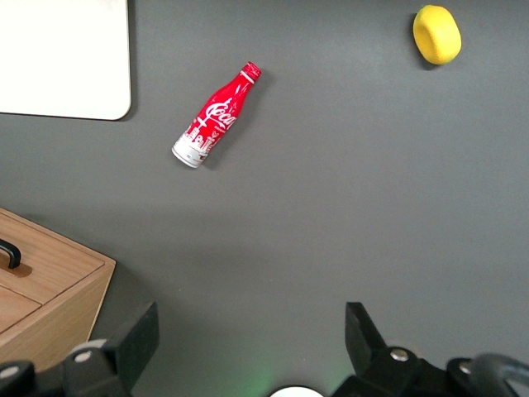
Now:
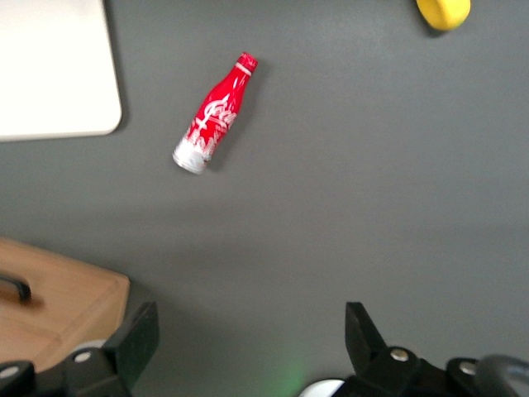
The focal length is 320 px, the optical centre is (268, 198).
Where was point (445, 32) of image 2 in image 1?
[437, 66]
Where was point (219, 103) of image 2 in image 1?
[220, 106]
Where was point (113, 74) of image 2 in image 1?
[127, 68]
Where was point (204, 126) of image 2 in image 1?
[204, 125]
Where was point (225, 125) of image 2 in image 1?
[224, 126]
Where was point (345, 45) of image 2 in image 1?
[344, 67]
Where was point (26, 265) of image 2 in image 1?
[20, 236]
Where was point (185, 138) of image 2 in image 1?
[185, 134]
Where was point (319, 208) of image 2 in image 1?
[304, 215]
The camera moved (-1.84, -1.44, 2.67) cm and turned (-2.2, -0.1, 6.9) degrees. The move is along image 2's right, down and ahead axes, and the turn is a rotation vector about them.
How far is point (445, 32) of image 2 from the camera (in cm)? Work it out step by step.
Match in image 1: (437, 66)
Lens distortion: small
With the camera's turn undone = (437, 66) rotated by (2.2, 0.1, -6.9) degrees = (423, 31)
Disparity in x = 423 - 445 = -22 px
Pixels from centre = 423 - 268 = 155 px
Depth = (focal length × move right - pixels from centre × move ahead) / disparity = (320 × (-1.84) - 155 × 2.67) / (-22) = (-588.8 - 413.85) / (-22) = -1002.65 / (-22) = 45.6 cm
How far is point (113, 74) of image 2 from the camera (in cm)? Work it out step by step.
Match in image 1: (127, 68)
Lens distortion: small
With the camera's turn undone = (127, 68) rotated by (2.2, 0.1, -6.9) degrees = (110, 72)
Disparity in x = 110 - 113 = -3 px, too small to triangulate
Estimated depth ≈ 48.5 cm
